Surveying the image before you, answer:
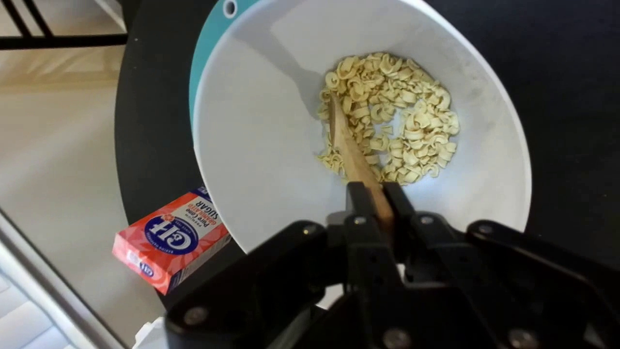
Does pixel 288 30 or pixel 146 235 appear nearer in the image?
pixel 288 30

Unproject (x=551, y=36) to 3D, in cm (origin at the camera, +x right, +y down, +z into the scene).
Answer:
(21.9, -12.7, 32.6)

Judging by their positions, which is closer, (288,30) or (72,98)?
(288,30)

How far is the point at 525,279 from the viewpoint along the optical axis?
108mm

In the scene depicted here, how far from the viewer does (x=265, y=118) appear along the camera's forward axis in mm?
400

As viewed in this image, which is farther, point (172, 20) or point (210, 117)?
point (172, 20)

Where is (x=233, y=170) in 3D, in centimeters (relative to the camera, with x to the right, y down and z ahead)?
(-8.4, -0.5, 37.6)

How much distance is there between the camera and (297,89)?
1.367ft

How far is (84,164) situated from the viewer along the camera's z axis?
97.4 cm

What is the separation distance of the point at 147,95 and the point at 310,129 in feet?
0.990

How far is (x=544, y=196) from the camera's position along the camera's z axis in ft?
1.233

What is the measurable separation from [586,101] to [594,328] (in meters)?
0.322

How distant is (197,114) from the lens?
33.8 centimetres

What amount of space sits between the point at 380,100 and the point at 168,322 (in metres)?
0.355

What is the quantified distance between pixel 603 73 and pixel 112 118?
3.970ft

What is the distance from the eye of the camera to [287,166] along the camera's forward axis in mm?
422

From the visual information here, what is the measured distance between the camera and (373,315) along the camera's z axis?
7.6 centimetres
